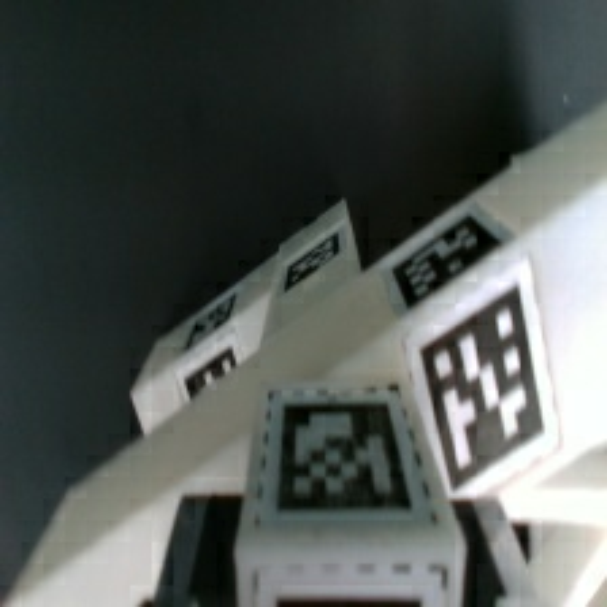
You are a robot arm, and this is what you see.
Measured in 3D, the distance from pixel (329, 88) to pixel (296, 207) is 3.0 cm.
The depth at pixel (307, 150) is 17.7 cm.
The Euclidean distance from pixel (220, 228) to pixel (456, 299) measures 12.1 cm.
